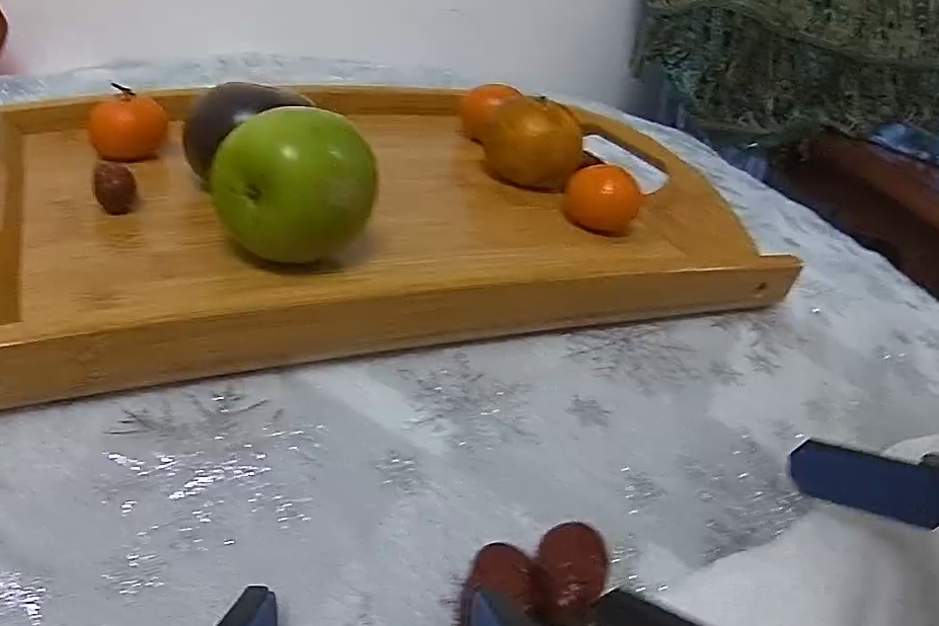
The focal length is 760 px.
<question>Would you mind estimating how wide the green apple is?</question>
<answer>Probably around 0.059 metres.</answer>
<question>Estimate the camera's range to the green apple.</question>
<answer>Estimated at 0.244 metres.</answer>
